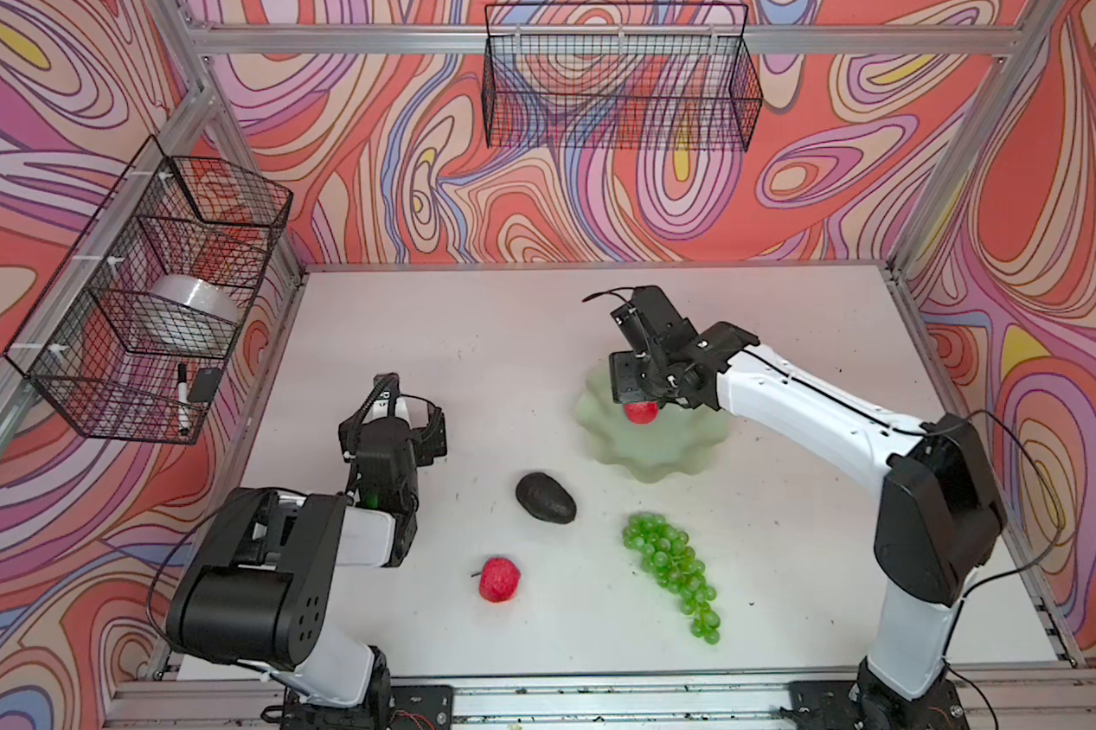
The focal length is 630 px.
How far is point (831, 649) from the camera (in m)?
0.827
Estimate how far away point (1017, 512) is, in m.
0.965
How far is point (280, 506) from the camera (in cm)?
53.3
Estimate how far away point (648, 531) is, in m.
0.861
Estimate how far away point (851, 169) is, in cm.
112.9
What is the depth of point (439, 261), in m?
1.255
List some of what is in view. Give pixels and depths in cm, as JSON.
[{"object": "aluminium front rail", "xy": [144, 717], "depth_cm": 75.7}]
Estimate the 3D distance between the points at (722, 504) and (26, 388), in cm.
85.2
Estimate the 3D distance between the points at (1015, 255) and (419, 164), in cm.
96.5
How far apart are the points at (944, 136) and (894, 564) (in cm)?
84.9
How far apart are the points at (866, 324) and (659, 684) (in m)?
0.727
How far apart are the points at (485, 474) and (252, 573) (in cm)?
49.4
